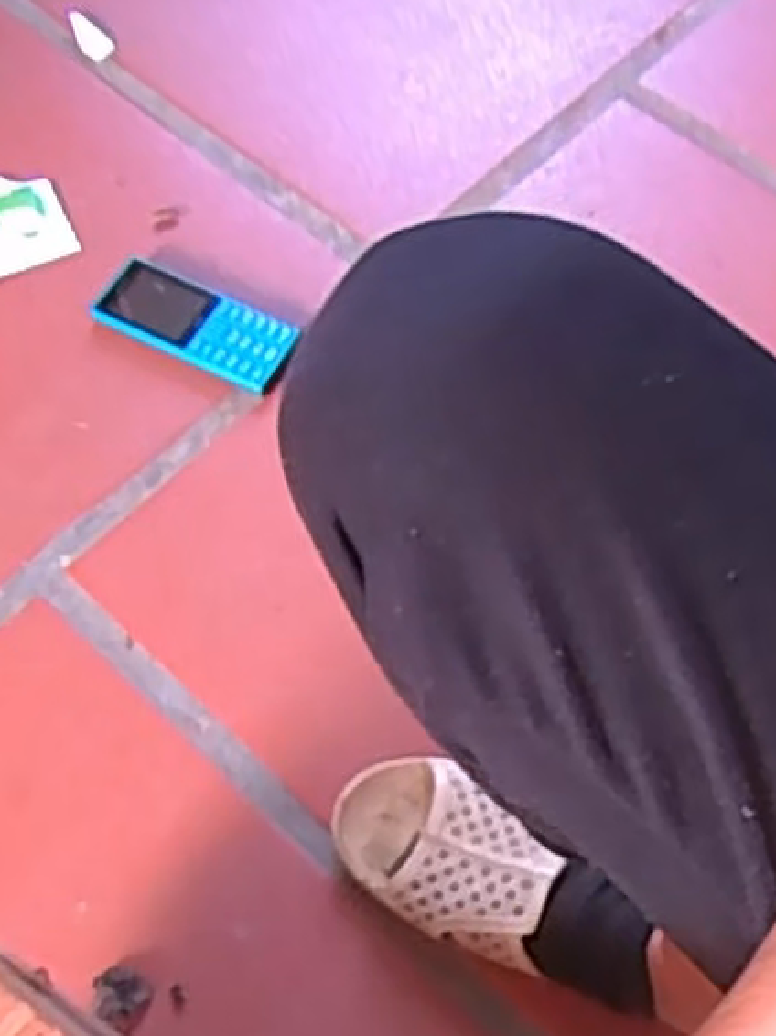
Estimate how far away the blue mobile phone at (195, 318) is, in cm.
81.8
